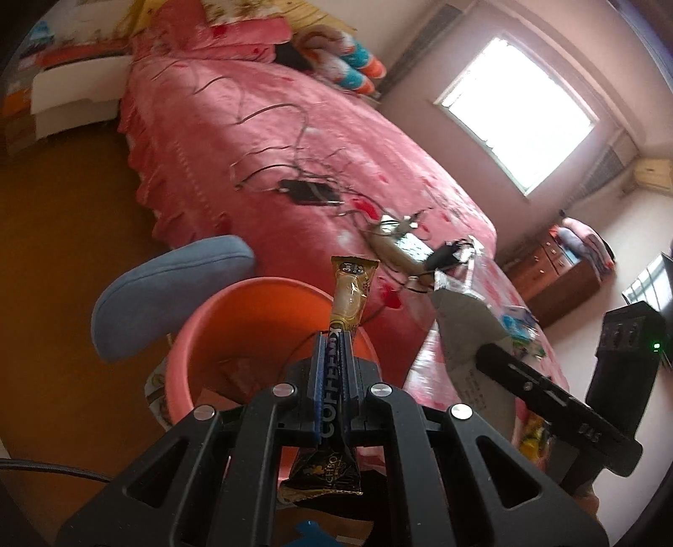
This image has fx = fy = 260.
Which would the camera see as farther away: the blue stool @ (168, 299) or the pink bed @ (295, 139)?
The pink bed
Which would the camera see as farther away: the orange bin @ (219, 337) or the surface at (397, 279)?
The surface at (397, 279)
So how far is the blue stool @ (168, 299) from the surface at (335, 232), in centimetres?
~28.6 centimetres
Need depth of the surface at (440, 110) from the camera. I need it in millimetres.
~2219 millimetres
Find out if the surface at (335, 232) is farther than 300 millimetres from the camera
Yes
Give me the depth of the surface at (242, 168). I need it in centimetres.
~42.7 centimetres
